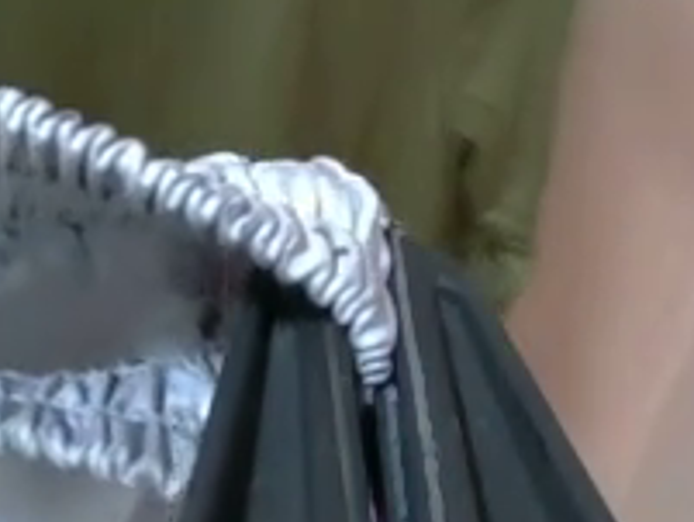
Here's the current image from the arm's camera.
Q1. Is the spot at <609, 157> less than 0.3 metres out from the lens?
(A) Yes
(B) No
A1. (B)

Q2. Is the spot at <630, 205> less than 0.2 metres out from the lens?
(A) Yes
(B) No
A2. (B)

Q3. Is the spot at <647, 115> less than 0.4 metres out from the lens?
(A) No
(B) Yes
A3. (A)

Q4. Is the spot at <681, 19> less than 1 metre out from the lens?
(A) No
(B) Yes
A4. (B)

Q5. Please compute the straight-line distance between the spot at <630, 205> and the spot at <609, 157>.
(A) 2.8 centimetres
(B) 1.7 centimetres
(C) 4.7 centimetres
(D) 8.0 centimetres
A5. (A)

